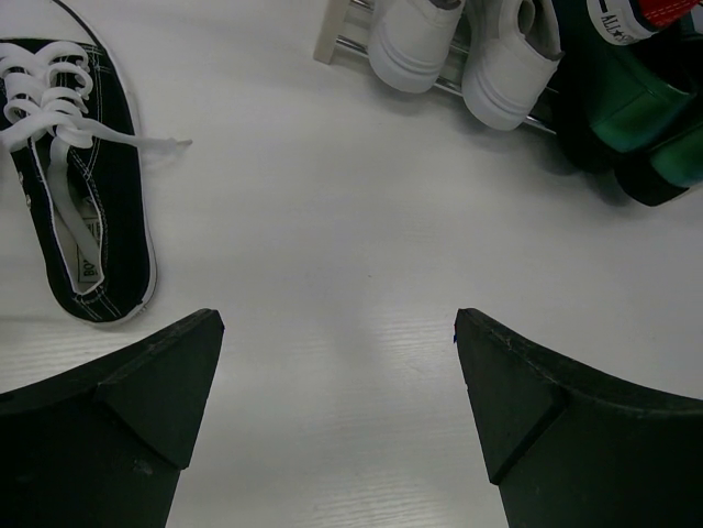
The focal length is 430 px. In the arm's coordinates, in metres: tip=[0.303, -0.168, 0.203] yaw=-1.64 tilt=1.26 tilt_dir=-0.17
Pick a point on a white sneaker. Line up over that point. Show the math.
White sneaker: at (411, 30)
Going straight down, the gripper lands at: (267, 377)
Offset right in the picture ≈ 0.085 m
Offset up in the picture ≈ 0.271 m
Picture right, in the arm's axes = (cos(yaw), sin(yaw)) = (cos(-1.64), sin(-1.64)) = (-0.069, -0.998)
Picture up, in the arm's axes = (-sin(yaw), cos(yaw)) = (0.998, -0.069)
Move = offset right * picture right + offset up * picture up = 0.085 * (-0.069, -0.998) + 0.271 * (0.998, -0.069) = (0.265, -0.104) m
Goal = tip + move = (0.303, -0.168) + (0.265, -0.104) = (0.568, -0.272) m
Distance to move = sqrt(0.265^2 + (-0.104)^2) = 0.285 m
Lined up to begin with (within 0.02 m)? 0.285 >= 0.02, so no
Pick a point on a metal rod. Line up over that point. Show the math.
Metal rod: at (357, 48)
Going straight down, the gripper lands at: (267, 377)
Offset right in the picture ≈ 0.057 m
Offset up in the picture ≈ 0.299 m
Picture right, in the arm's axes = (cos(yaw), sin(yaw)) = (cos(-1.64), sin(-1.64)) = (-0.069, -0.998)
Picture up, in the arm's axes = (-sin(yaw), cos(yaw)) = (0.998, -0.069)
Move = offset right * picture right + offset up * picture up = 0.057 * (-0.069, -0.998) + 0.299 * (0.998, -0.069) = (0.294, -0.078) m
Goal = tip + move = (0.303, -0.168) + (0.294, -0.078) = (0.597, -0.246) m
Distance to move = sqrt(0.294^2 + (-0.078)^2) = 0.304 m
Lined up to begin with (within 0.02 m)? 0.304 >= 0.02, so no
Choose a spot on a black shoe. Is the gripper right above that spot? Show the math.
Black shoe: at (69, 123)
Going straight down, the gripper lands at: (267, 377)
Offset right in the picture ≈ -0.131 m
Offset up in the picture ≈ 0.122 m
Picture right, in the arm's axes = (cos(yaw), sin(yaw)) = (cos(-1.64), sin(-1.64)) = (-0.069, -0.998)
Picture up, in the arm's axes = (-sin(yaw), cos(yaw)) = (0.998, -0.069)
Move = offset right * picture right + offset up * picture up = -0.131 * (-0.069, -0.998) + 0.122 * (0.998, -0.069) = (0.131, 0.122) m
Goal = tip + move = (0.303, -0.168) + (0.131, 0.122) = (0.434, -0.046) m
Distance to move = sqrt(0.131^2 + 0.122^2) = 0.179 m
Lined up (within 0.02 m)? 0.179 >= 0.02, so no
